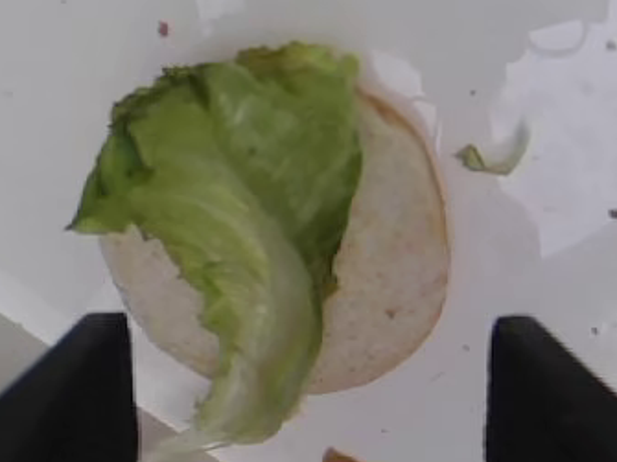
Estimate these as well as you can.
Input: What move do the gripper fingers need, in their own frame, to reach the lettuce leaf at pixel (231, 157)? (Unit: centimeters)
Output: That's 1.7 centimeters to the left, 0.1 centimeters up and 7.6 centimeters forward.
